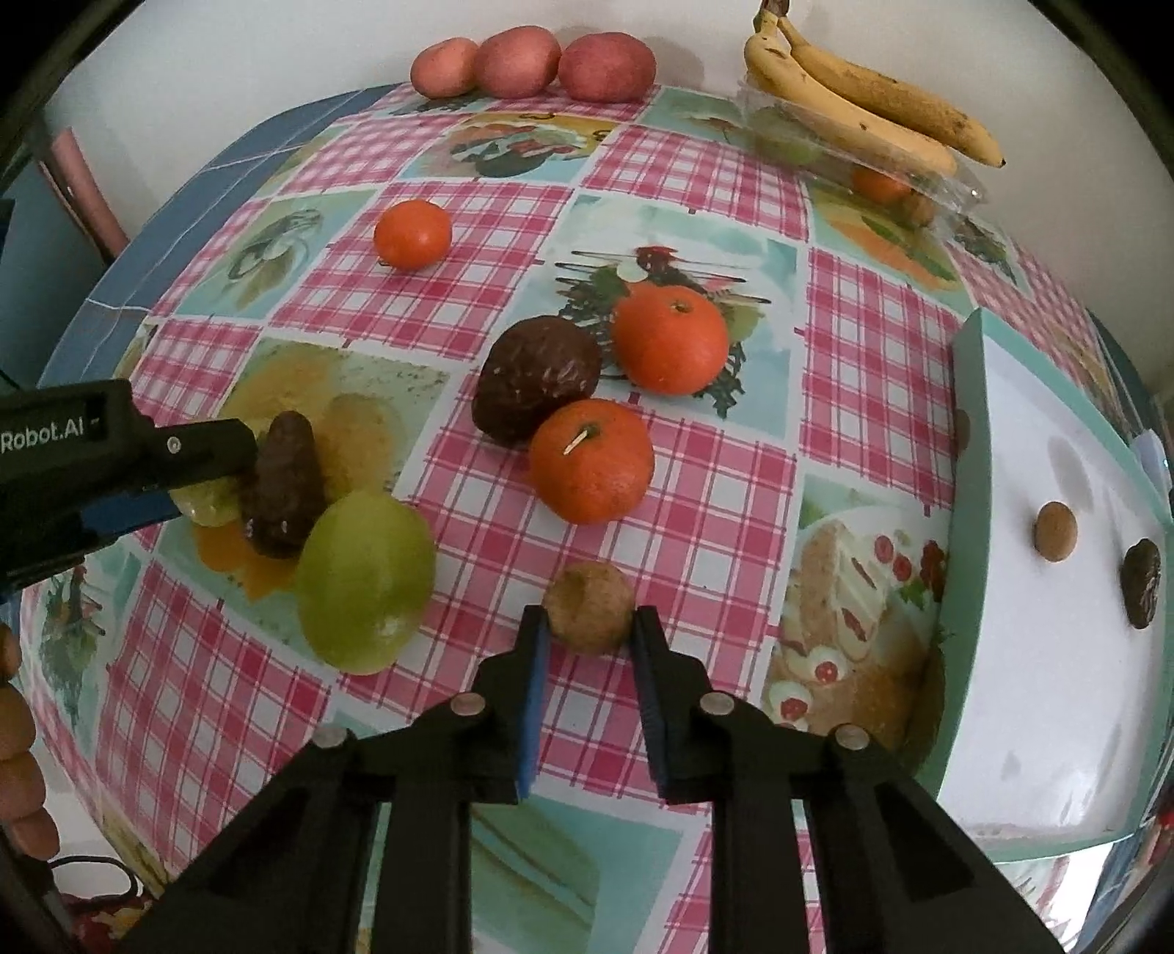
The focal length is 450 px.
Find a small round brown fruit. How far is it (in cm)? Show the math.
Location: (591, 613)
Edge pixels: (580, 654), (595, 561)
Size in pixels = sqrt((595 - 580)^2 + (654 - 561)^2) = 94 px
Real size: about 2.4 cm
Depth = focal length * real size / size in pixels = 450 * 2.4 / 94 = 11.5 cm
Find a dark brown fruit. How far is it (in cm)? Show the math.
Location: (535, 378)
Edge pixels: (472, 419), (588, 333)
Size in pixels = sqrt((588 - 472)^2 + (419 - 333)^2) = 144 px
Real size: about 4.4 cm
Depth = focal length * real size / size in pixels = 450 * 4.4 / 144 = 13.8 cm
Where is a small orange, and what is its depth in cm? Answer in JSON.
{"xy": [412, 233], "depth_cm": 15.6}
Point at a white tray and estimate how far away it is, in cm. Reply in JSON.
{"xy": [968, 439], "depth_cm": 13.0}
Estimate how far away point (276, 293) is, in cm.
17.8
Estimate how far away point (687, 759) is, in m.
0.067
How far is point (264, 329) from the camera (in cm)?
16.9
